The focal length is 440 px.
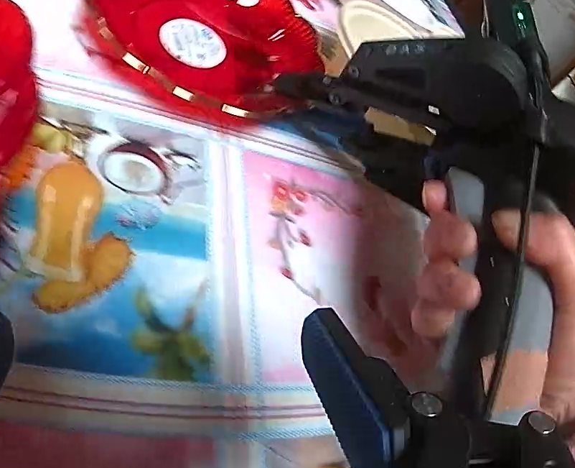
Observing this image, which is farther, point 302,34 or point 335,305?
point 302,34

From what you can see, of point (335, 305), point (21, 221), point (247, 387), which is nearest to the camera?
point (21, 221)

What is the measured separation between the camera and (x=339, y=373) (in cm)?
9.8

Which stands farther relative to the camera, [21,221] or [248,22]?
[248,22]

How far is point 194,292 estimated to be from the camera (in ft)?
0.603

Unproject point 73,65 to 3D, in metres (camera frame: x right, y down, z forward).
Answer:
(-0.109, -0.089, 0.199)

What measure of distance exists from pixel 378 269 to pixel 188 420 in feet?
0.471

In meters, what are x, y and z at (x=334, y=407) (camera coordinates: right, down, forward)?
(0.013, 0.040, 0.099)

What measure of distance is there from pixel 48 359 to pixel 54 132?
104 mm

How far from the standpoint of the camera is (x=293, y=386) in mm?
190

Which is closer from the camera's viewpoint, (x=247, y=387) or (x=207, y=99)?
(x=247, y=387)

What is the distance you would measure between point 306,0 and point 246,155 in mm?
225

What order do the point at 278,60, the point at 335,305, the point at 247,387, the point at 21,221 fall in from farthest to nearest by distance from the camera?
the point at 278,60, the point at 335,305, the point at 247,387, the point at 21,221

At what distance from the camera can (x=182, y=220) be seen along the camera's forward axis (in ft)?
0.646

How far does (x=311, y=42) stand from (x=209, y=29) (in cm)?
7.0

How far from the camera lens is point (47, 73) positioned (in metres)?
0.188

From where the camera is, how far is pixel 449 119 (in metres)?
0.180

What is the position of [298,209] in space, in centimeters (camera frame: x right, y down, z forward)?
(0.6, -1.3, 24.1)

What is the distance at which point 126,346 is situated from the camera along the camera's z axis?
0.156m

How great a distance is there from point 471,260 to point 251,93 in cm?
16.3

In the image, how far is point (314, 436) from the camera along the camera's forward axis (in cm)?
18.2

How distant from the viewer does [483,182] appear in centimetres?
17.0
